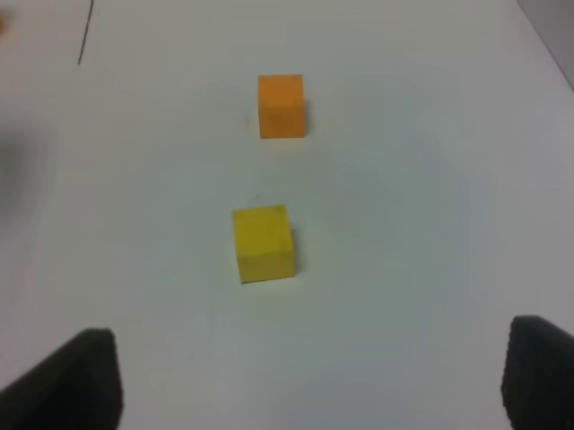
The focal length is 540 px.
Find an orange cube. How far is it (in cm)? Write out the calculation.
Position in the image: (281, 107)
Opposite edges: (281, 76), (283, 137)
Apparent size = √((283 − 281)² + (137 − 76)²) = 61 px
Actual size ≈ 5.5 cm
Distance = focal length × actual size / apparent size = 540 × 5.5 / 61 = 48.7 cm
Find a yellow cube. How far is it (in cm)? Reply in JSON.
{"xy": [263, 243], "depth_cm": 38.2}
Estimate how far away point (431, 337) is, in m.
0.384
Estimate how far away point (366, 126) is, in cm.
51.7
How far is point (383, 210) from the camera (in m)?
0.454
